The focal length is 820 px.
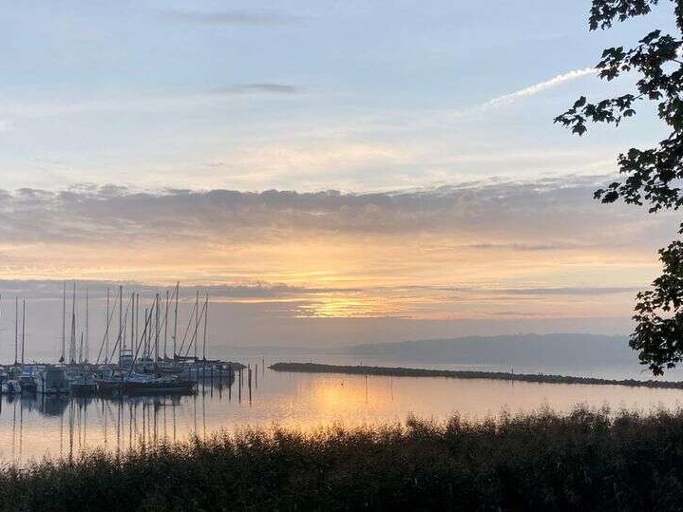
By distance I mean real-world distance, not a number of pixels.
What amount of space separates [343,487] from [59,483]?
19.5ft

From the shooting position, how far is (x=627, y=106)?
34.8ft

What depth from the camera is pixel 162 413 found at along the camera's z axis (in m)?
69.2

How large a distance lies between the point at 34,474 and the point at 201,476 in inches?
175

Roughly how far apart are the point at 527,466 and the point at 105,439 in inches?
1371

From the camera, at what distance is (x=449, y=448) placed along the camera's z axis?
18.6 meters

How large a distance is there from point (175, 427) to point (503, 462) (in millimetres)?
41844

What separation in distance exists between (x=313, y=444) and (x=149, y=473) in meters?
3.59

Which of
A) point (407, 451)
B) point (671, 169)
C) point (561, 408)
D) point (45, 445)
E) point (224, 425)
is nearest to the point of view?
point (671, 169)

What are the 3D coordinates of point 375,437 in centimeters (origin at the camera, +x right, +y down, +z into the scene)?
(81, 433, 1957)

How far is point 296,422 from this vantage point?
2206 inches

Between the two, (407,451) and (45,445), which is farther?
(45,445)

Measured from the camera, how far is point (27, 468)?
21134 mm

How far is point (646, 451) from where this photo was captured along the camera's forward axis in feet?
60.1

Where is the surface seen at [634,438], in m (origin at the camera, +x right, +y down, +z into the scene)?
(6.71, 4.19, 18.95)

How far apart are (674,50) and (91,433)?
158 ft

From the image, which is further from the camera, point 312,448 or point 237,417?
point 237,417

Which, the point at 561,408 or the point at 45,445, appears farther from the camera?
the point at 561,408

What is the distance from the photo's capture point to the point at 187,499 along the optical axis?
15.2m

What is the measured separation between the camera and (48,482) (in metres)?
16.7

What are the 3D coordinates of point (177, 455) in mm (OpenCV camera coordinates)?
(-3618, 4390, 17961)

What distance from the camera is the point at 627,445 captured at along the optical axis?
18.3 metres

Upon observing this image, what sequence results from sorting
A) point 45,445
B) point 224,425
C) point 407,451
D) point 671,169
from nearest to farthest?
1. point 671,169
2. point 407,451
3. point 45,445
4. point 224,425
